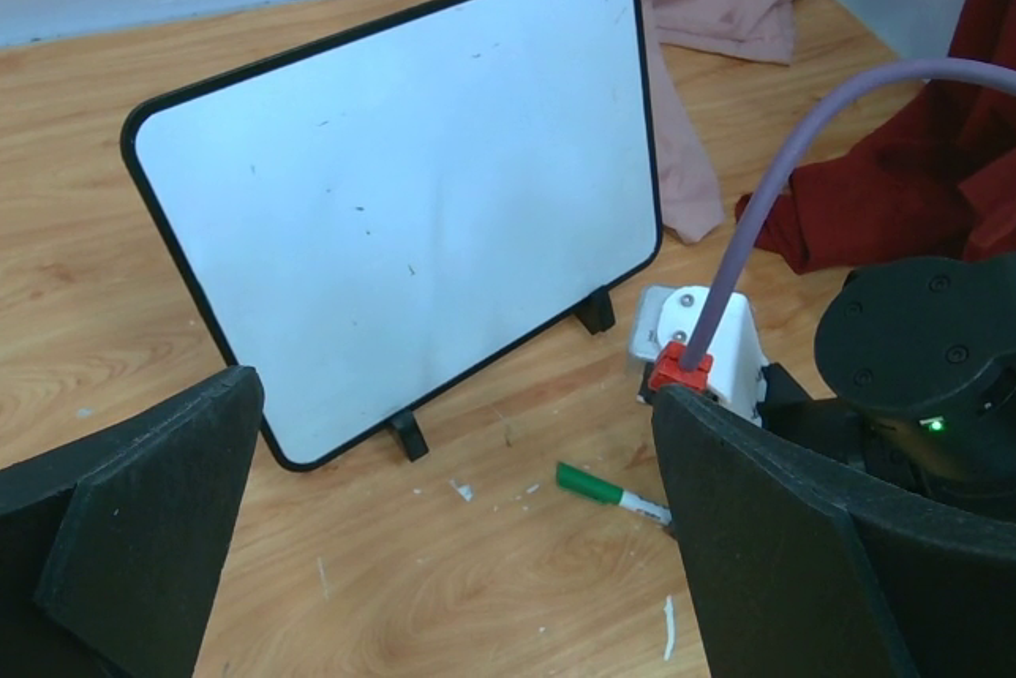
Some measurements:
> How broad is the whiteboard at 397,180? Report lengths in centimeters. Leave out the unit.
20.3
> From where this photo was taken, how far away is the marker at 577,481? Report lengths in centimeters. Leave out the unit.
40.9
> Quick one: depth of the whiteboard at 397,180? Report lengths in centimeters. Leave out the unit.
35.2
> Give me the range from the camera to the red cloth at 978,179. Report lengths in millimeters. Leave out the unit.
397
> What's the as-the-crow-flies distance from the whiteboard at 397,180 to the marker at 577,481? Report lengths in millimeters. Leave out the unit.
206
